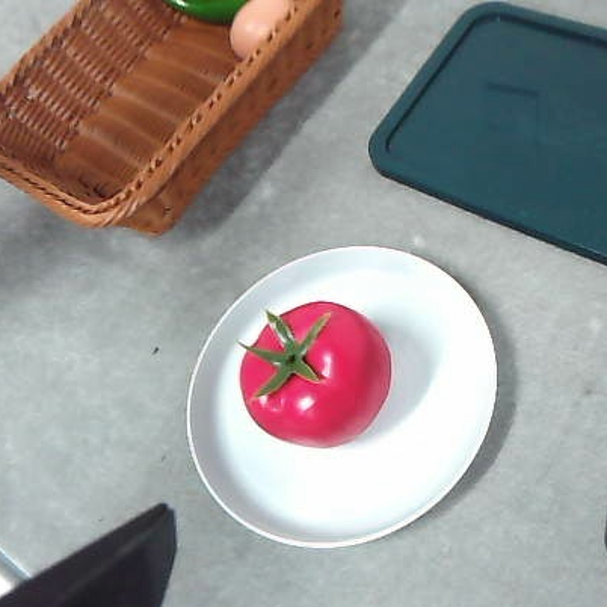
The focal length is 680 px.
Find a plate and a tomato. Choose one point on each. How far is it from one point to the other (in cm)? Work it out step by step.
Plate: at (434, 432), depth ≈ 37.9 cm
Tomato: at (320, 373), depth ≈ 34.6 cm
Offset across the image ≈ 6.9 cm
Depth offset = 37.9 - 34.6 = 3.3 cm
Distance = √(offset across the image² + depth offset²) = √(6.9² + 3.3²) = 7.6 cm
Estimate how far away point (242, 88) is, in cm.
44.5
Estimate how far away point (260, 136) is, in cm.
50.9
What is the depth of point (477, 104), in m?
0.466
